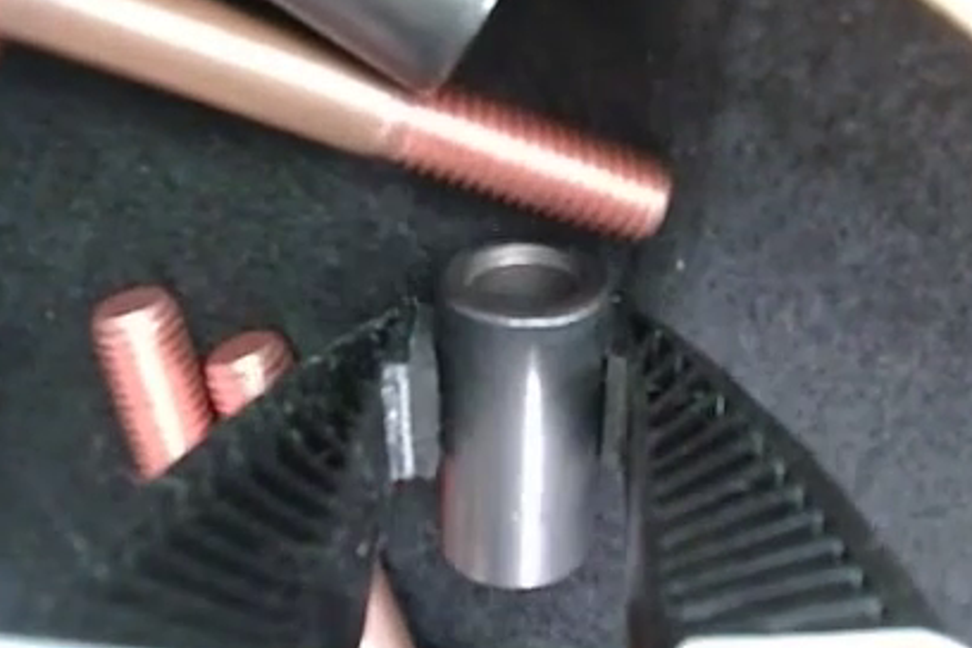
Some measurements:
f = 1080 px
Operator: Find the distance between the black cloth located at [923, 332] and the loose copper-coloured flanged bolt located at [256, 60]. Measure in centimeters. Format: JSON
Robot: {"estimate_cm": 8.3}
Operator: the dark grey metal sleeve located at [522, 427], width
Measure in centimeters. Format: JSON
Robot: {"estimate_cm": 1.8}
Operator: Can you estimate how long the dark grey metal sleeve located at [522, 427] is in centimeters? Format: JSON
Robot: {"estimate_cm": 3.8}
